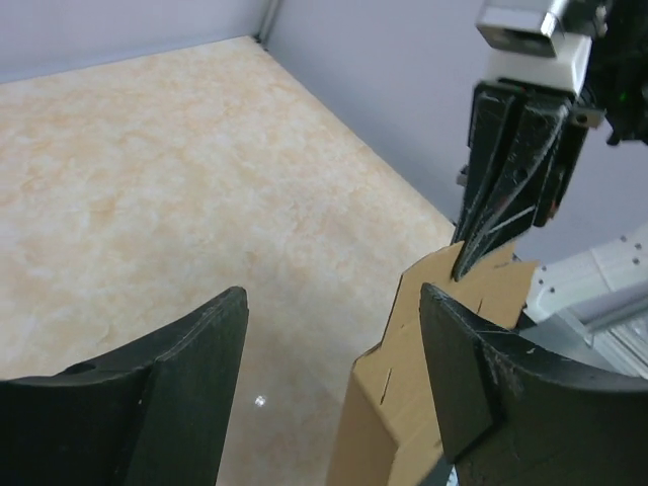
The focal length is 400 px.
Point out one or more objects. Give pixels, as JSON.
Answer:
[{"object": "cardboard", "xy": [420, 349]}]

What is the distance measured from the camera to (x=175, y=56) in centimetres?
75.9

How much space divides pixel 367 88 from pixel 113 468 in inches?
36.23

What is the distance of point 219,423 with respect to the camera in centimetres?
11.2

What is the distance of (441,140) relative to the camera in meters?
0.854

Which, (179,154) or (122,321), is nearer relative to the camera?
(122,321)

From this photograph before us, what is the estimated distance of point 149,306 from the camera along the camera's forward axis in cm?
48.6

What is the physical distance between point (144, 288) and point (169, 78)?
426 mm

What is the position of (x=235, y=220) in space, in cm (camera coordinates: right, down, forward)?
(-14.5, -3.6, 61.3)

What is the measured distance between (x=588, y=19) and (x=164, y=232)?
0.513 metres

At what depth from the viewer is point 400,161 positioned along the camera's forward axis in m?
0.898

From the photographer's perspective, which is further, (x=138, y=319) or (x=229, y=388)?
(x=138, y=319)

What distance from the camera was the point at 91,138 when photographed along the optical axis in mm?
577

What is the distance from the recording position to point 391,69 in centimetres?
83.8

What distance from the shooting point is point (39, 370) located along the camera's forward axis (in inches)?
15.83

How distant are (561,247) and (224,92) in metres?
0.761

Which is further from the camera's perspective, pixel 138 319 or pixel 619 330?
pixel 619 330

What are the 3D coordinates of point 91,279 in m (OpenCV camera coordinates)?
(-0.286, 0.044, 0.472)
